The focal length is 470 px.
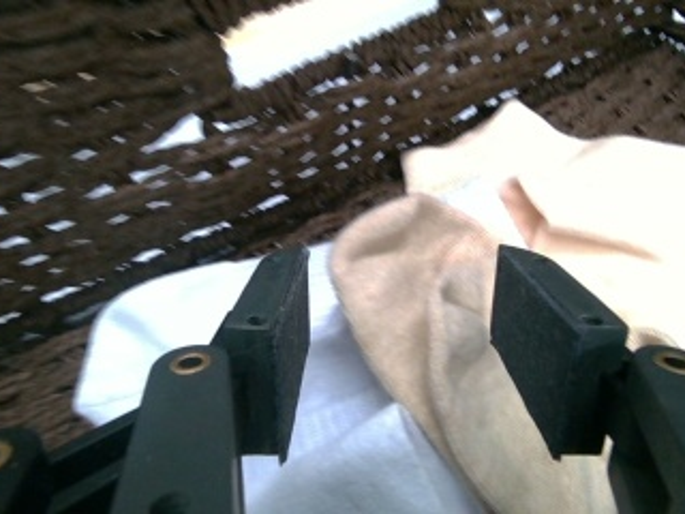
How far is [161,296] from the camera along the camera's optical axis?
0.155 meters

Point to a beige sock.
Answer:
[414,333]

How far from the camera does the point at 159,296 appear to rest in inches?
6.11

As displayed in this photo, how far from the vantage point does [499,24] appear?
0.169 metres

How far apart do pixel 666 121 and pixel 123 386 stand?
9.56 inches

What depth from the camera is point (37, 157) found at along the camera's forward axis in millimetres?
123

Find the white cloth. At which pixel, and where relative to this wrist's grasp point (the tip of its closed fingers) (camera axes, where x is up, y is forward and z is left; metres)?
(178, 322), offset (-0.013, 0.037, 0.065)

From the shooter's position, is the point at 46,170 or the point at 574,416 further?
the point at 46,170

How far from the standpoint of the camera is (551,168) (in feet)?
0.583

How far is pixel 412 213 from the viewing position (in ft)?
0.438

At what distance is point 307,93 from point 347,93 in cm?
1.5

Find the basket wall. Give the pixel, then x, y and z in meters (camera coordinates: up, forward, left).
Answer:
(61,161), at (0.026, 0.126, 0.076)

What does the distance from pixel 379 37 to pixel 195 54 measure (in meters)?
0.060

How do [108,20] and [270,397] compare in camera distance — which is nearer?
[270,397]

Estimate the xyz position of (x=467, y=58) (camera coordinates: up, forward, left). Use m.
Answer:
(0.074, 0.171, -0.047)

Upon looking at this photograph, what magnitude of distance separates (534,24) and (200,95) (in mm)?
132

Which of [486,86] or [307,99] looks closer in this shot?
[307,99]

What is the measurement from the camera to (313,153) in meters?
0.169

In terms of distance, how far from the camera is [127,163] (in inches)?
5.35

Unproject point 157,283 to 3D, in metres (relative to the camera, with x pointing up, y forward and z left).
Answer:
(-0.009, 0.158, 0.062)
